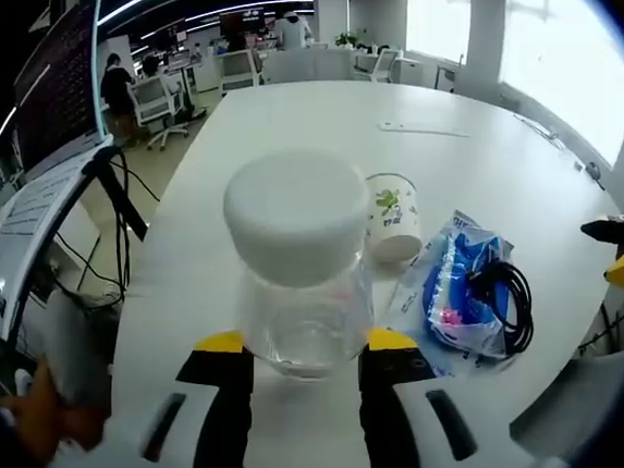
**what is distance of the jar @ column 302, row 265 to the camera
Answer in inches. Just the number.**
2.3

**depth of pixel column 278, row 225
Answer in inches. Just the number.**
2.1

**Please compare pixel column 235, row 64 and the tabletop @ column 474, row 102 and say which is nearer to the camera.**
tabletop @ column 474, row 102

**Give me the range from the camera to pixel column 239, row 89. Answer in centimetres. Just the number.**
83.1

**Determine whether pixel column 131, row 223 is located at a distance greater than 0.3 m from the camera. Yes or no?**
yes

